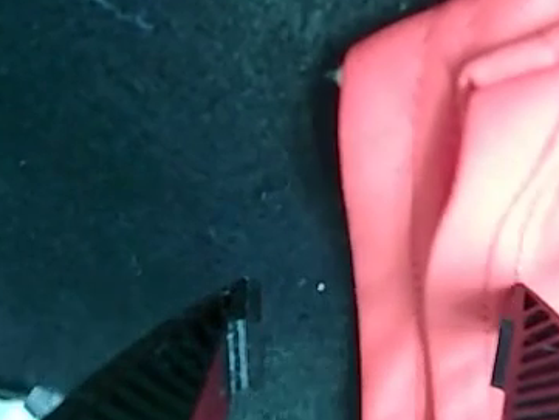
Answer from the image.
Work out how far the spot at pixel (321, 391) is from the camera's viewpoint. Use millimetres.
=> Depth: 172 millimetres.
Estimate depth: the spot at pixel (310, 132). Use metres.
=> The camera is 0.130 metres from the spot at pixel (310, 132).
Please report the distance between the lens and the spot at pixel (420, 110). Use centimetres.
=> The spot at pixel (420, 110) sits about 12.1 centimetres away.
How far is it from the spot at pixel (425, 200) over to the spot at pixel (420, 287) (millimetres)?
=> Somewhere around 21 millimetres.
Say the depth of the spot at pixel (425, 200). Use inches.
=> Close to 5.2 inches.
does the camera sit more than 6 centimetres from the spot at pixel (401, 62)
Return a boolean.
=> True
